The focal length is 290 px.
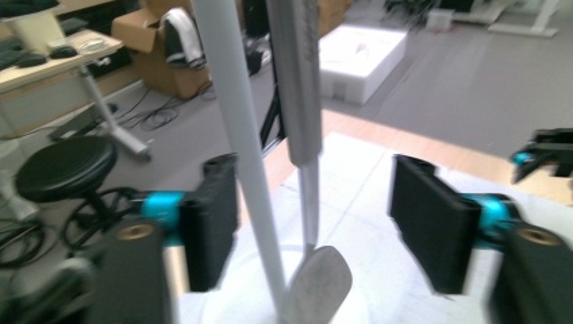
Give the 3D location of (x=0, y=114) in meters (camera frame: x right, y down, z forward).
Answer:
(-1.441, -0.242, 1.469)

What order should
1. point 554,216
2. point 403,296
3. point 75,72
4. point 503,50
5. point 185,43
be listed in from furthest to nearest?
point 503,50 > point 185,43 > point 75,72 > point 554,216 > point 403,296

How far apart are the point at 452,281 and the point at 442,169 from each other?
1.795 feet

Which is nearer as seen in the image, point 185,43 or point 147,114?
point 185,43

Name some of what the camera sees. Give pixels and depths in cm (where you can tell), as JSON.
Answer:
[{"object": "white pole", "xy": [233, 127], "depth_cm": 16.5}, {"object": "spatula handle", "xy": [297, 81]}]

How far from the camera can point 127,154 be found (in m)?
1.729

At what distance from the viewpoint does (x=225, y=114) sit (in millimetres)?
160

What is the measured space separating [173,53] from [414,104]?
5.222ft

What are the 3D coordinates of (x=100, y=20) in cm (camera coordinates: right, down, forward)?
(-135.6, -102.9, 211.8)

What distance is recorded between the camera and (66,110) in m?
1.625

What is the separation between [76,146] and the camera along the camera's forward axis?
1.054 meters

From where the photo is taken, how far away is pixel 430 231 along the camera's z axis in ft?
0.269

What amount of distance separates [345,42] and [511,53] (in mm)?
1394

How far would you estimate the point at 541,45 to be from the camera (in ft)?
8.134

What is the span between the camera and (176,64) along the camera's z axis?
1917mm

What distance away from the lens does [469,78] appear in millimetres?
2115

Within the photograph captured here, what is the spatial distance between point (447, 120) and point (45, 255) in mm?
2174

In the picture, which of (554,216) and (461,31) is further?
(461,31)
